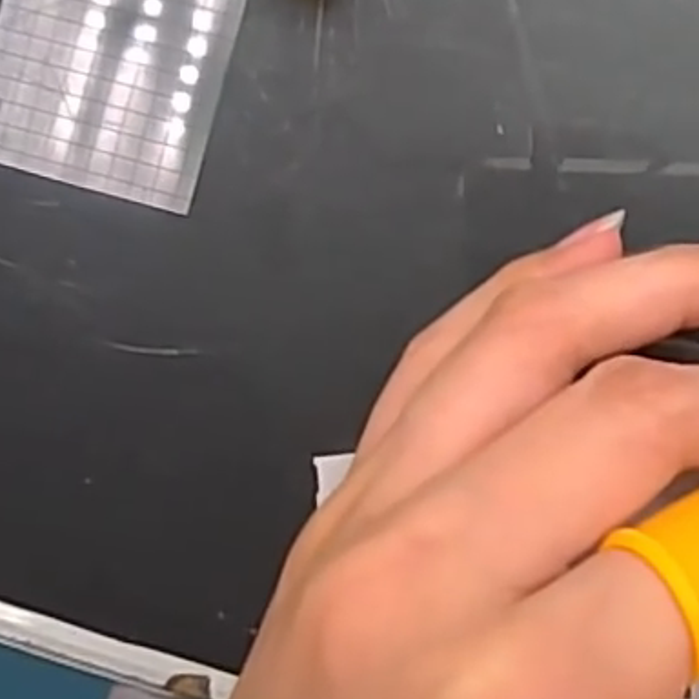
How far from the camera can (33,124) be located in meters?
2.440

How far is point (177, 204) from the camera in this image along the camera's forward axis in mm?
2461

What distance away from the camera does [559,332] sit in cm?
14.0

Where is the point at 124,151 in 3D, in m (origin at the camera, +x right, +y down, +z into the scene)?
(-0.547, -0.486, 2.481)

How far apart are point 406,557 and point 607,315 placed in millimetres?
45

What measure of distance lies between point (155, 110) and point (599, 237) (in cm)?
242.9

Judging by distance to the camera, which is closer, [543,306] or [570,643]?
[570,643]

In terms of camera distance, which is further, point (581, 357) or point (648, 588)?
point (581, 357)

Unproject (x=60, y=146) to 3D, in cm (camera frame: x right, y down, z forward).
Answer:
(-69.8, -49.8, 248.0)

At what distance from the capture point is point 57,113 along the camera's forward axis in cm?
245.3

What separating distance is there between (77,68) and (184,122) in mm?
279

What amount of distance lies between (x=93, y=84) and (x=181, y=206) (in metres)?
0.363

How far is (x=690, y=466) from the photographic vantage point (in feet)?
0.438

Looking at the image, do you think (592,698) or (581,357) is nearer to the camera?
(592,698)

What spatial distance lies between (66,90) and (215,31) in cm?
39.6

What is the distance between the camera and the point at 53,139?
97.25 inches

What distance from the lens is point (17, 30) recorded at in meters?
2.303

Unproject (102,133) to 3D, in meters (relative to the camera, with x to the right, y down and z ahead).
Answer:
(-0.598, -0.529, 2.472)

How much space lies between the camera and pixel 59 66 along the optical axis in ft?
7.818

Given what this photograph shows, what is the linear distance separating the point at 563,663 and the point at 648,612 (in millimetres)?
13

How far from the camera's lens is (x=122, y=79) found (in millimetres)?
2437
